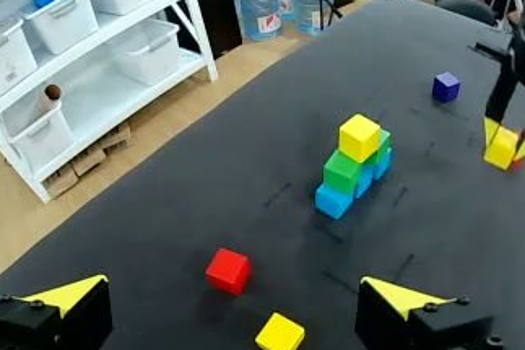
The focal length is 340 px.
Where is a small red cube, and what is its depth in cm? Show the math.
Location: (228, 271)
Opposite edges: (211, 264), (247, 278)
Size in the image = √((247 − 211)² + (278 − 264)²) = 39 px
Actual size ≈ 3.7 cm
Depth = focal length × actual size ÷ size in the image = 340 × 3.7 ÷ 39 = 32.3 cm
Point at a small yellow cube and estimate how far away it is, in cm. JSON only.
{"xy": [499, 153], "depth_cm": 28.1}
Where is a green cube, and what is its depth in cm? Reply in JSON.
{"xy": [340, 170], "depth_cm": 32.1}
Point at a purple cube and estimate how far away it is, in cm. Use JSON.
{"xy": [446, 85], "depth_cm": 41.6}
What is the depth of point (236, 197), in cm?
39.8
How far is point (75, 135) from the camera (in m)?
1.510
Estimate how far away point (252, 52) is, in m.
2.019
